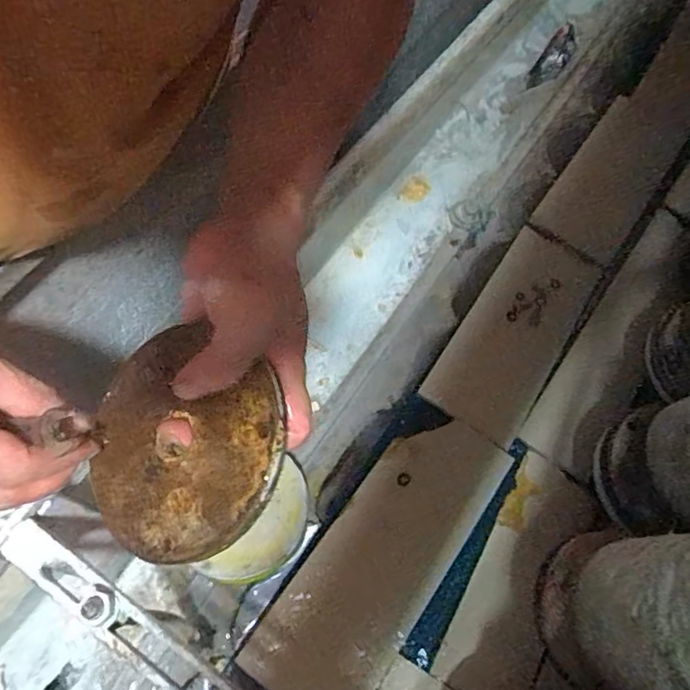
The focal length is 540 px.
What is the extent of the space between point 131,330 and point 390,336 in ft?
0.908

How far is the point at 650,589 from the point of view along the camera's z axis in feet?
0.978

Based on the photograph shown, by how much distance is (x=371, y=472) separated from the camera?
530 millimetres

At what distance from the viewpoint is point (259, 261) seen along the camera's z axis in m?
0.287

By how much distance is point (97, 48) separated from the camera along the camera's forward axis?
8.23 inches

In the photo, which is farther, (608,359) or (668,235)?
(668,235)

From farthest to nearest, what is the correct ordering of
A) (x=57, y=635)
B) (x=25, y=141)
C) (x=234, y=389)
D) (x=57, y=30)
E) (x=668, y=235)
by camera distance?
(x=668, y=235) > (x=57, y=635) > (x=234, y=389) > (x=25, y=141) > (x=57, y=30)

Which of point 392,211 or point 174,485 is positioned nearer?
point 174,485

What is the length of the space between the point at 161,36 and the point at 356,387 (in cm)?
40.5

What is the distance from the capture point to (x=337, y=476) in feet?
1.753

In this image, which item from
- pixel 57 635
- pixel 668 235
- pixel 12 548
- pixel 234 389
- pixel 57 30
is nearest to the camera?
pixel 57 30

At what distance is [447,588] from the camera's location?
1.640 feet

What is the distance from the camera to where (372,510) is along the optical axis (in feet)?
1.693

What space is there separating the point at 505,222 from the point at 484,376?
204 millimetres

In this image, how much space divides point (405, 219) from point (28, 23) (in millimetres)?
513

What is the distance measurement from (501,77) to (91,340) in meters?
0.659

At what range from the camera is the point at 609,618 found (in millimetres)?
331

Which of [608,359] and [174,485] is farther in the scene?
[608,359]

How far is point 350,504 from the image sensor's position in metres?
0.517

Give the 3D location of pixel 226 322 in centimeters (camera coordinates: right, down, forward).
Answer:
(-6.0, -1.2, 27.3)

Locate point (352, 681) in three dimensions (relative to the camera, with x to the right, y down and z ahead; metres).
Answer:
(0.006, 0.288, 0.460)

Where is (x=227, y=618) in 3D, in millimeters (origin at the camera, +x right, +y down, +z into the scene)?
(-105, 245, 482)

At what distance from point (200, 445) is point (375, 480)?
0.282m
